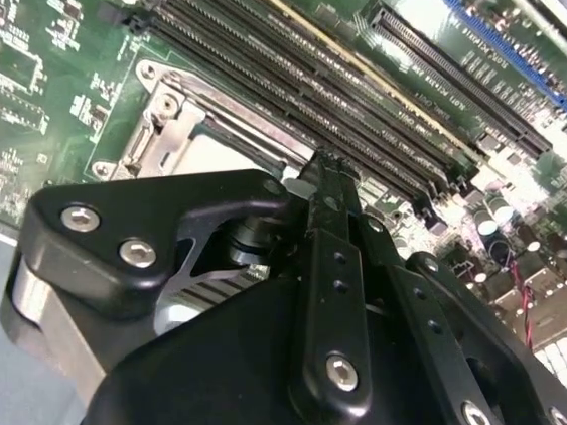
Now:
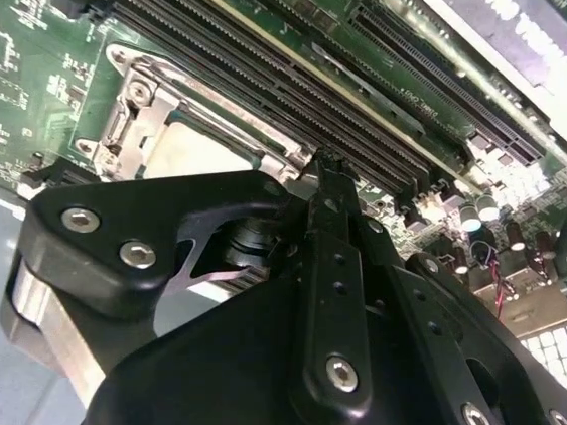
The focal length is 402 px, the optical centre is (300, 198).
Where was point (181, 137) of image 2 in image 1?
[204, 151]
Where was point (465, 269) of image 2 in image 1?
[484, 276]
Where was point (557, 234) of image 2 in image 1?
[566, 236]
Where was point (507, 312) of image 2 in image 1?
[531, 318]
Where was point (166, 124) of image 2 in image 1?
[190, 138]
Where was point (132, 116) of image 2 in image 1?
[156, 132]
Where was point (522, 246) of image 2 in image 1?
[537, 246]
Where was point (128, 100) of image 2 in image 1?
[154, 115]
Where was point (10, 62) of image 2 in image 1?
[36, 85]
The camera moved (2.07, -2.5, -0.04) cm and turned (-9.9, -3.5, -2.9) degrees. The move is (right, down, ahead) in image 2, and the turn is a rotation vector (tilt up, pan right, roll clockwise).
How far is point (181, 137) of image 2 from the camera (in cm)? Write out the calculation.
Match in image 1: (204, 151)
Lens distortion: small
Without the rotation = (204, 151) rotated by (9.9, 3.5, 2.9) degrees = (231, 75)
Parallax in y = 75 − 137 = -62 px
Pixels from centre = 75 − 198 = -123 px
Depth = (focal length × move down − pixels from centre × move ahead) / parallax = (402 × (-2.5) − (-123) × (-0.04)) / (-62) = (-1005 − 4.92) / (-62) = -1009.92 / (-62) = 16.3 cm
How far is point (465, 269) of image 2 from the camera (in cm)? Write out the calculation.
Match in image 1: (484, 276)
Lens distortion: small
Without the rotation = (484, 276) rotated by (9.9, 3.5, 2.9) degrees = (508, 217)
Parallax in y = 217 − 269 = -52 px
Pixels from centre = 217 − 198 = 19 px
Depth = (focal length × move down − pixels from centre × move ahead) / parallax = (402 × (-2.5) − 19 × (-0.04)) / (-52) = (-1005 − (-0.76)) / (-52) = -1004.24 / (-52) = 19.3 cm
